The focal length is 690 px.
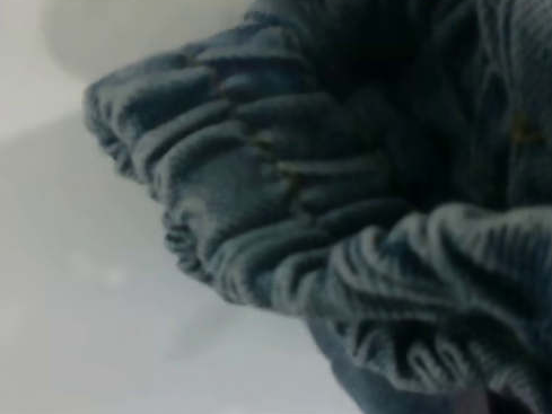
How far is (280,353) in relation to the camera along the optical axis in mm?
265

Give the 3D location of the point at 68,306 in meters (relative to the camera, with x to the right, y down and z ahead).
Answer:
(-0.073, 0.035, 0.241)

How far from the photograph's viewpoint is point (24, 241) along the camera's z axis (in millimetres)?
240

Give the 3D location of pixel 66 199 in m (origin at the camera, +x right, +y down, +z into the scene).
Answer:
(-0.075, -0.003, 0.247)

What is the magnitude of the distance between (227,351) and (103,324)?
0.05 meters

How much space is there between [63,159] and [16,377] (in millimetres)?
77

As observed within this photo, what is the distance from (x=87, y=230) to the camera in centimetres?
24.8

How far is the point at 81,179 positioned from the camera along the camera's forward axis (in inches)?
9.84

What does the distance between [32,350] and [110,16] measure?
0.409ft

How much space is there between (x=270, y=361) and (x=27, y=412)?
0.289 feet

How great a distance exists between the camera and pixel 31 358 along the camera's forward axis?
23.4 cm

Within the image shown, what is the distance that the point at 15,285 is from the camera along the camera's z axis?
0.24 metres

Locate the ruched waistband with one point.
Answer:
(273,239)

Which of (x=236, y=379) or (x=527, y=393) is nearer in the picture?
(x=527, y=393)

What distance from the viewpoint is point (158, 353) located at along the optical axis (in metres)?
0.25

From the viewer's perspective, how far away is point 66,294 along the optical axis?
0.793 ft
